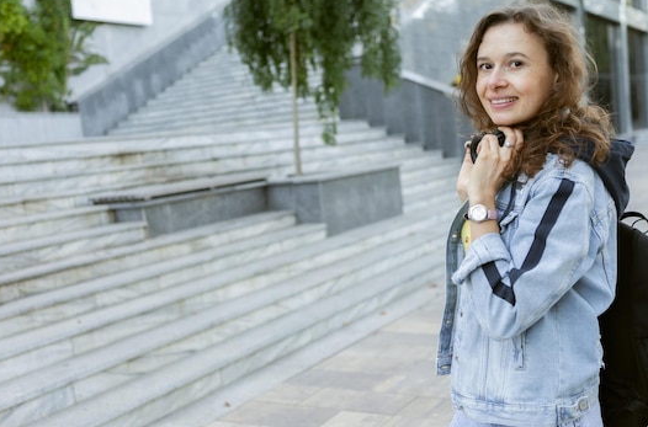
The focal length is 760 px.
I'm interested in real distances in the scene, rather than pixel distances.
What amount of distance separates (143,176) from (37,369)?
3882mm

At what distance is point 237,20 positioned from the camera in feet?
27.9

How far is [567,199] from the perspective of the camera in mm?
1505

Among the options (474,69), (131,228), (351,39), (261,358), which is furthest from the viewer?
(351,39)

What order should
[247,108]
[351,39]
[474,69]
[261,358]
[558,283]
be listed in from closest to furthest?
1. [558,283]
2. [474,69]
3. [261,358]
4. [351,39]
5. [247,108]

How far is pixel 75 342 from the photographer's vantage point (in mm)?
4781

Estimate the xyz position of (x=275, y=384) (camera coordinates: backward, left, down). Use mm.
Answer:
(-4943, 318, 1119)

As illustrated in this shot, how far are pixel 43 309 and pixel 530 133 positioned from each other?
13.5 ft

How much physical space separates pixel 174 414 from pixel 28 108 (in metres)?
9.48

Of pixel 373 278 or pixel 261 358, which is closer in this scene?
pixel 261 358

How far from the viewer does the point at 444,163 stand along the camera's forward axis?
1229cm

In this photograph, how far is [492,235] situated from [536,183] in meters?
0.14

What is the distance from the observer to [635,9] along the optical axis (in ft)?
109

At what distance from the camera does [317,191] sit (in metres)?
7.92

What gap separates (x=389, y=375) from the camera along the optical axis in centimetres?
492

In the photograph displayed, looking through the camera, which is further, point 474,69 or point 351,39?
point 351,39

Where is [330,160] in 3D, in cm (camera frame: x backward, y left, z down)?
(-1061, -10, -74)

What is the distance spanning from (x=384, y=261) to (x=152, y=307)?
2841mm

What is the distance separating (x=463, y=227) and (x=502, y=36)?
43cm

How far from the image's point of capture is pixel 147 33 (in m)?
15.4

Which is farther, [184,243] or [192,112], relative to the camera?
[192,112]

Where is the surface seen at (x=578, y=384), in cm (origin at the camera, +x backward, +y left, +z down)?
(-160, -54, 36)

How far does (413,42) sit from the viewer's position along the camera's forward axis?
15571 millimetres
